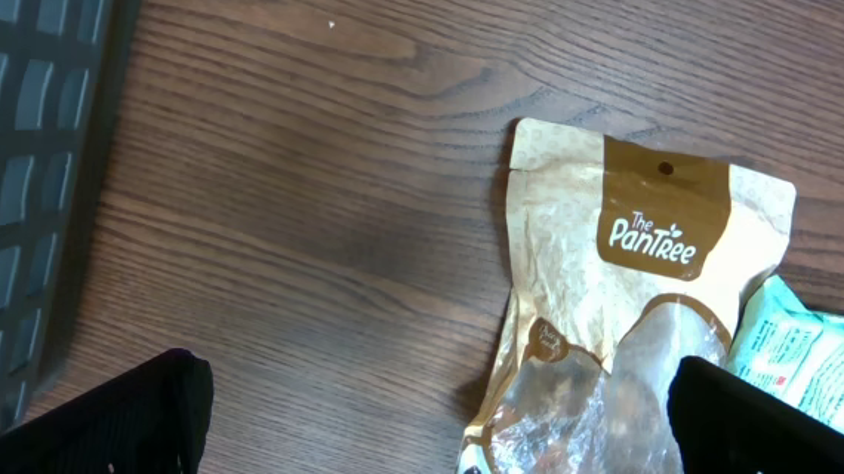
(1) is the gripper right of the brown snack pouch
Solution: nope
(2) How far ahead of the fingertips is the brown snack pouch, measured along the gripper's pointing direction? Tell me briefly.
Solution: 130 millimeters in the pointing direction.
